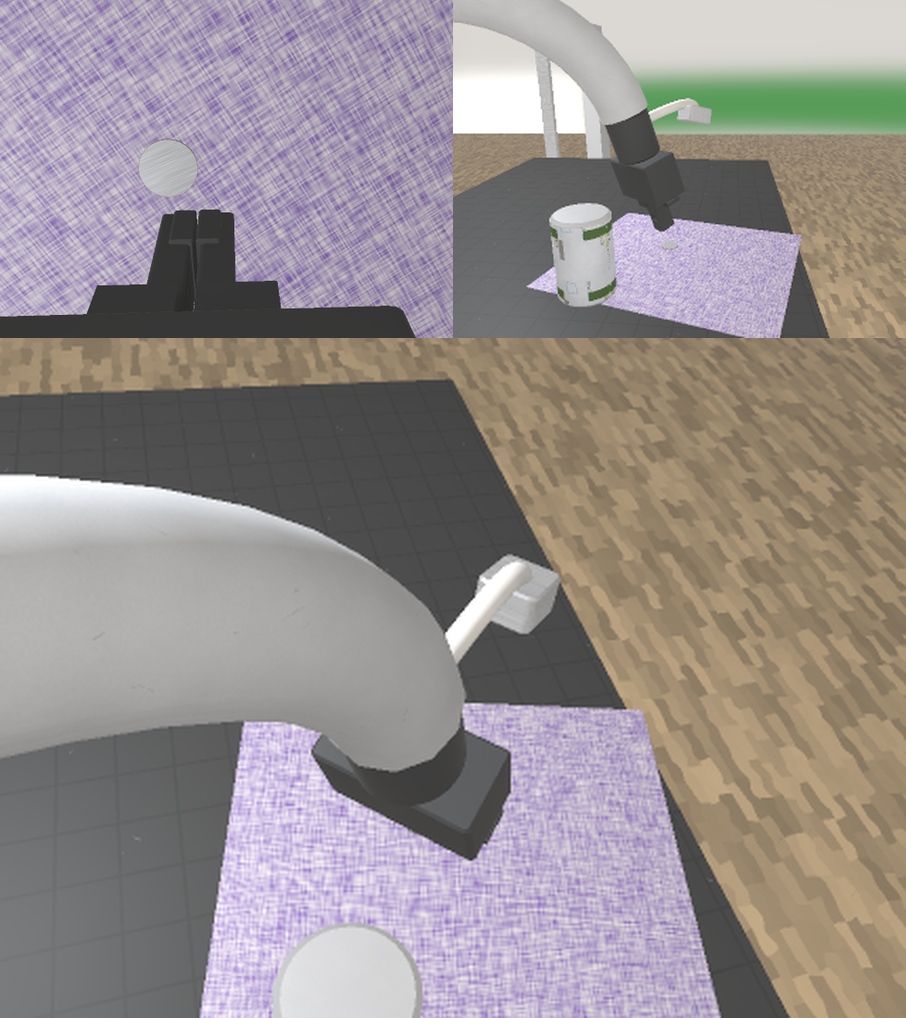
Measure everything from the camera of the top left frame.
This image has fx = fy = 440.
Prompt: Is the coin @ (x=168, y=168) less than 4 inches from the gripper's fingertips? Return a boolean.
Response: True

